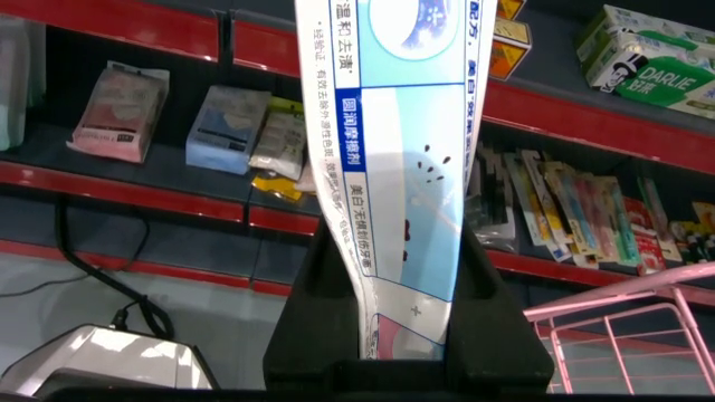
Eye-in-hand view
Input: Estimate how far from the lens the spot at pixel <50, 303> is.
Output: approx. 104.0 cm
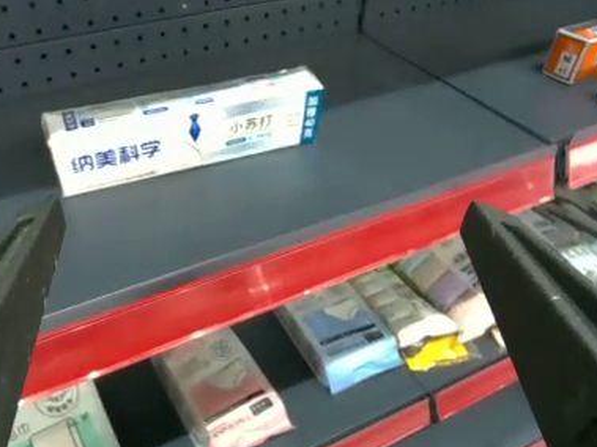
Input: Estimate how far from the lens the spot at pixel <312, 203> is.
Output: approx. 40.4 cm
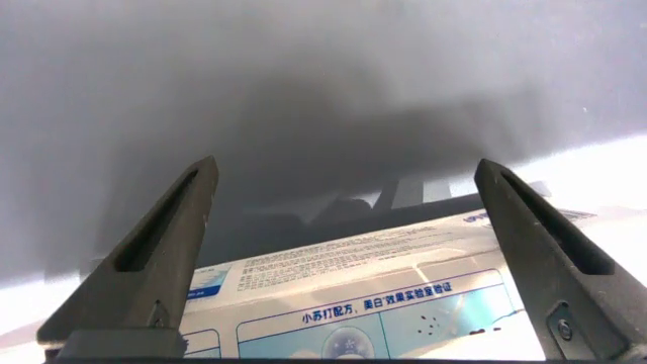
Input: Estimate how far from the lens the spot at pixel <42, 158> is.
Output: approx. 15.2 cm
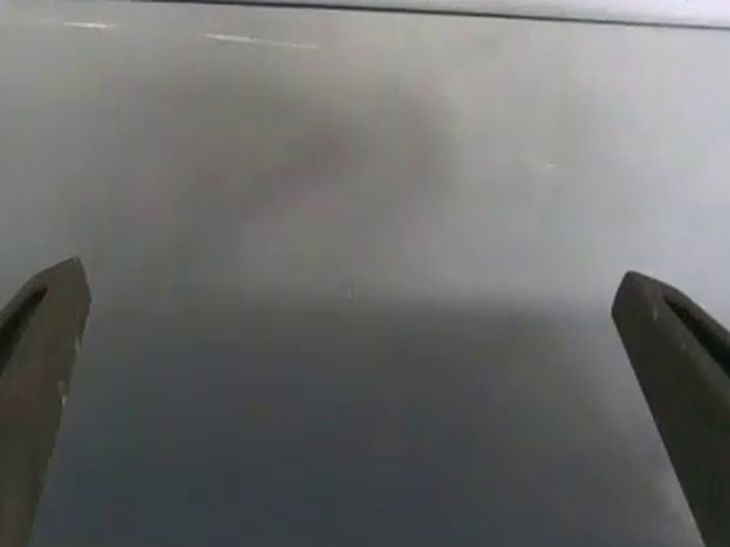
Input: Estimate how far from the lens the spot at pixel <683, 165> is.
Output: approx. 20.3 cm
